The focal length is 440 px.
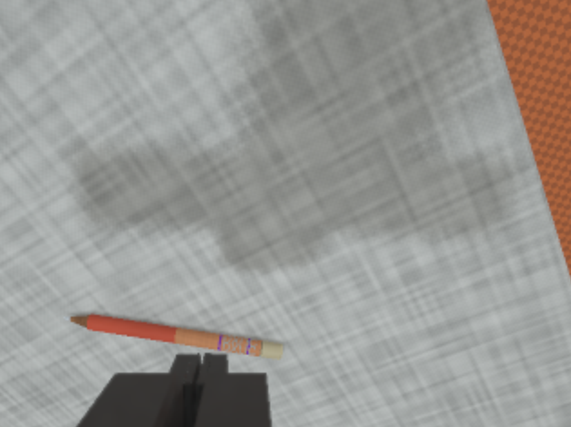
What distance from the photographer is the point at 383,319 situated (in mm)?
235

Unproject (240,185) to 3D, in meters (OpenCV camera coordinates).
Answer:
(-0.022, -0.012, 0.206)

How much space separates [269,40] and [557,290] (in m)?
0.18

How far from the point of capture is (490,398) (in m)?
0.26

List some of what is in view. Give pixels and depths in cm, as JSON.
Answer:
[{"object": "pen", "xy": [180, 335], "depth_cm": 23.1}]

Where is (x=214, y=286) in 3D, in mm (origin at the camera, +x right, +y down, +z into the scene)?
(-38, 40, 228)

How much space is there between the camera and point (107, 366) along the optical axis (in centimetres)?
25.0

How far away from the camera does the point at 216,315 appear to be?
235 millimetres

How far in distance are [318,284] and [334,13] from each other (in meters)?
0.12

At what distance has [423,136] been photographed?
0.20 meters

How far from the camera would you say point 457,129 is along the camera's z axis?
197 millimetres

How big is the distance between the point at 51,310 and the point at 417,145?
0.21m

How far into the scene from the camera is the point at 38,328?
0.785 ft

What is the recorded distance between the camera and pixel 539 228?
0.21 meters
